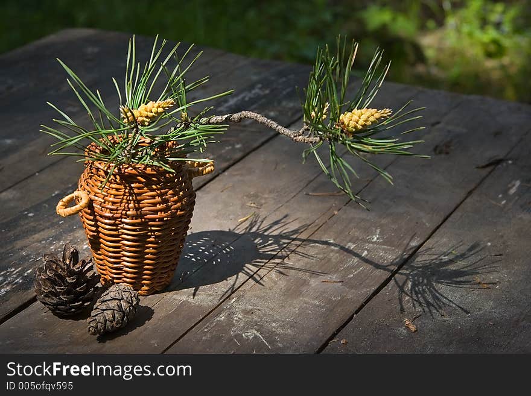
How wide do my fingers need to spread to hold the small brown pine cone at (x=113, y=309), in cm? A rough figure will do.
3 centimeters
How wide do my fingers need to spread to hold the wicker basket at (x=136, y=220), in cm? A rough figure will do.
9 centimeters
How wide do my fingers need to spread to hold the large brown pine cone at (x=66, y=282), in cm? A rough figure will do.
5 centimeters
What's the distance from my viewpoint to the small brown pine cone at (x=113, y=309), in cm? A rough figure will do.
87 centimeters
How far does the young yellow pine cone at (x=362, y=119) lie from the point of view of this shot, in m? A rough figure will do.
0.83 meters
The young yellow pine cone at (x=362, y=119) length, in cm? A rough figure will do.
4 centimeters
